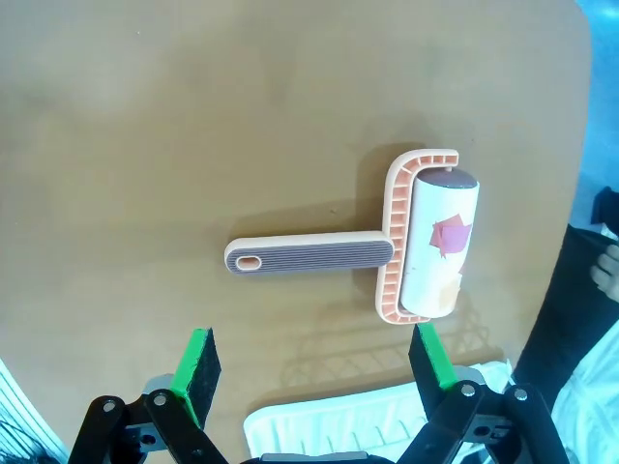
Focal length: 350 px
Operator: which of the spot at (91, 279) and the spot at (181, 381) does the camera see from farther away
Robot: the spot at (91, 279)
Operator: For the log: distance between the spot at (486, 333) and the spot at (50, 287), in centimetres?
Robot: about 41.3 centimeters
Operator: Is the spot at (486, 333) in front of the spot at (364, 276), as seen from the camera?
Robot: no
